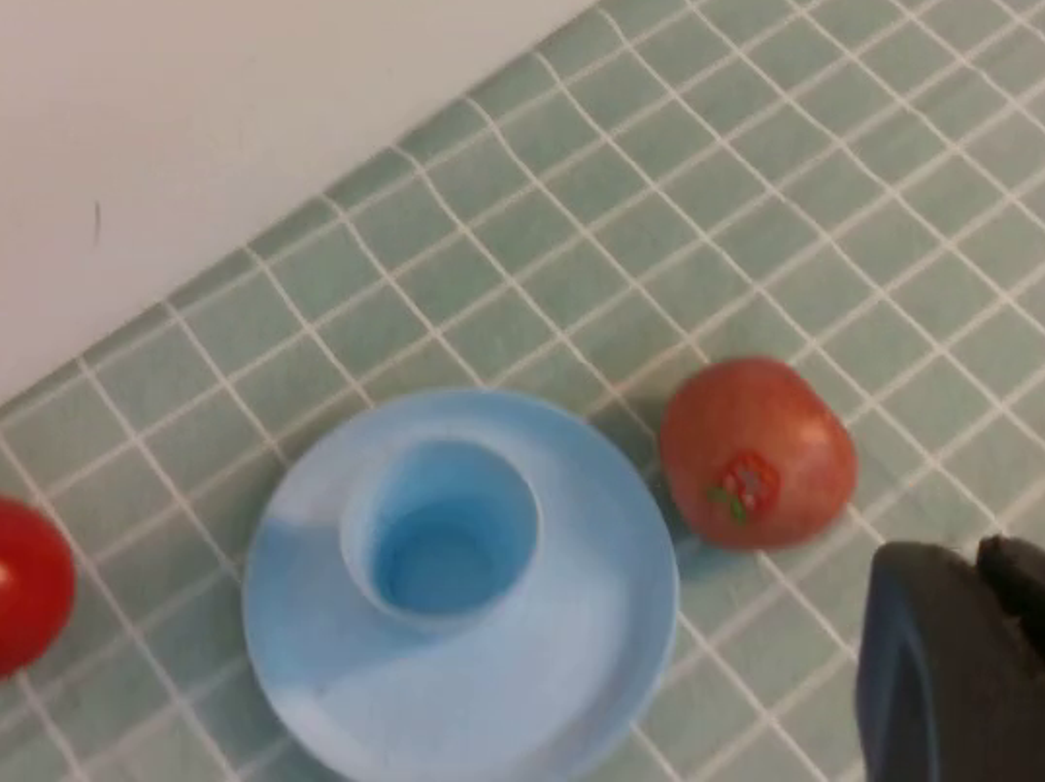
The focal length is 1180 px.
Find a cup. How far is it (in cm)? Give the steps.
Pixel: (438, 524)
Edge pixels: (379, 471), (505, 597)
Size in pixels = √((505 − 379)² + (597 − 471)²) = 178 px
Real size ≈ 7.8 cm
Depth = focal length × real size / size in pixels = 1180 × 7.8 / 178 = 51.7 cm
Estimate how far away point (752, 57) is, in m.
0.701
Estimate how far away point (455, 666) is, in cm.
52.1
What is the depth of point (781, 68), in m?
0.697
